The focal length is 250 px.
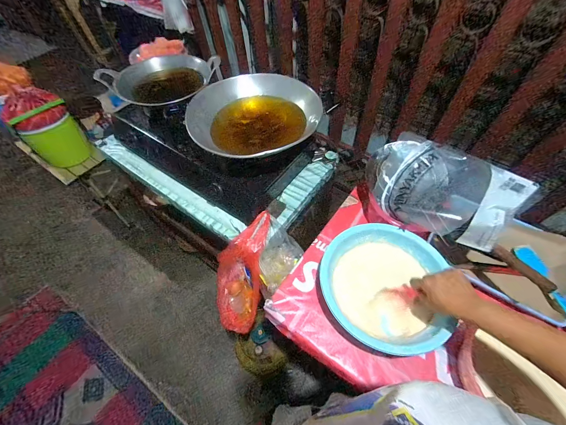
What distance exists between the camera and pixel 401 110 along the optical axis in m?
1.233

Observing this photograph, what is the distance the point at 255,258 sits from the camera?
28.13 inches

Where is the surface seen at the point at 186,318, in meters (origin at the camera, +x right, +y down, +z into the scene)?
(-0.543, 0.591, 1.413)

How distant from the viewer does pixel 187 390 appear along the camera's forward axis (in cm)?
116.6

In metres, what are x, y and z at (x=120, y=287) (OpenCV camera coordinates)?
(-0.909, 0.421, 1.412)

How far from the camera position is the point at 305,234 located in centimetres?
96.8

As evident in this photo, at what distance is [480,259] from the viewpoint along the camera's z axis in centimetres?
66.6

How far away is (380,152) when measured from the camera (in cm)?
73.2

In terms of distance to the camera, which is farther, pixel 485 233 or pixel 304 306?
pixel 304 306

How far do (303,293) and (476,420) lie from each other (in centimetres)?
41.9

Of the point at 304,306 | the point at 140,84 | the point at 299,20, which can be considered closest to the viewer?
the point at 304,306

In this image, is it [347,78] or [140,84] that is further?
[347,78]

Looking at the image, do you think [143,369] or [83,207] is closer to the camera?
[143,369]

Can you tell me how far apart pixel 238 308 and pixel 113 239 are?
3.718ft

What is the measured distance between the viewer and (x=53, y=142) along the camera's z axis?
1.140 metres

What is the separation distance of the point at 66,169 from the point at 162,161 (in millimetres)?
715

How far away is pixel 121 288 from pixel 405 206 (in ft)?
4.945

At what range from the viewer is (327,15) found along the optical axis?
107.0 centimetres

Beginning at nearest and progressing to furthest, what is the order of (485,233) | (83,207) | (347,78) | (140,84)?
(485,233) < (140,84) < (347,78) < (83,207)

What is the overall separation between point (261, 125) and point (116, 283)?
1253 mm

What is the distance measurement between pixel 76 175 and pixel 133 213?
35.9 centimetres

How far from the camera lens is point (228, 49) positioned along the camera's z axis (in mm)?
1456

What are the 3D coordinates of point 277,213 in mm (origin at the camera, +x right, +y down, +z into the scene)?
(-17, 4, 774)
